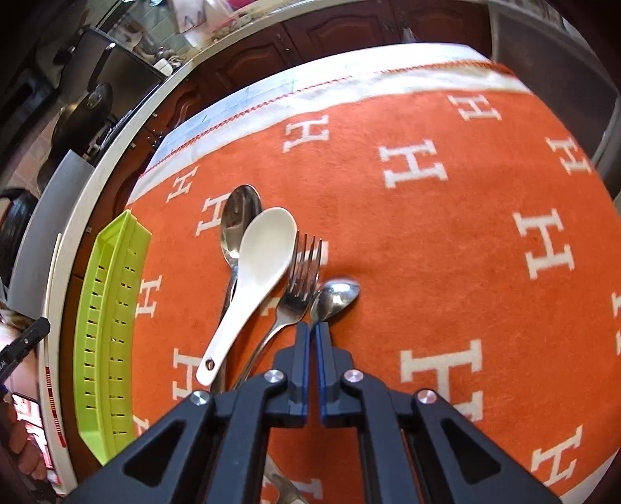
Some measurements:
The small metal spoon located at (335,297) closer than 0.09 m to the lens?
No
Can you tell if the fork located at (300,271) is more than 0.09 m away from the camera?
Yes
Which has the lower depth value, the point at (477,244) or the white spoon located at (263,252)? Use a full sentence.
Of the two, the point at (477,244) and the white spoon located at (263,252), the one nearest the camera is the point at (477,244).
The point at (482,165) and the green tray located at (112,291): which of them is farther from the lens? Use a full sentence.
Of the point at (482,165) and the green tray located at (112,291), the camera is farther from the green tray located at (112,291).
The big metal spoon located at (238,221) is how far from the camera (m)? Use a full sentence.
Judging by eye, the big metal spoon located at (238,221) is 0.164 m from the camera.
distance camera the point at (483,284)
In m, please. Use a full sentence.
The z-distance from the camera to the point at (483,284) is 0.107 m.
Depth of the point at (394,230) from the viewer (m)? Use a full sentence.
From the lens, the point at (394,230) is about 0.138 m away.
